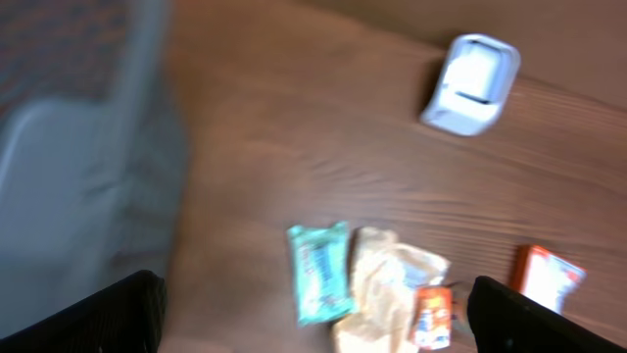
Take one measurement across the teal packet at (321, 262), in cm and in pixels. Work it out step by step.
Actual size ≈ 11.8 cm
Edges: (317, 229), (328, 319)
Size in pixels = √((328 - 317)² + (319 - 229)²) = 91 px
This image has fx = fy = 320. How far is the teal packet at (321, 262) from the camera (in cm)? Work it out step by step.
Distance = focal length · actual size / size in pixels = 320 · 11.8 / 91 = 41.5 cm
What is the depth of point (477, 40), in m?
0.452
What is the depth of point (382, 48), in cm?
53.4
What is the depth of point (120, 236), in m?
0.398
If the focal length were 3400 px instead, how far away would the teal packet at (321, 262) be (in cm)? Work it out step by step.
Distance = focal length · actual size / size in pixels = 3400 · 11.8 / 91 = 440.9 cm
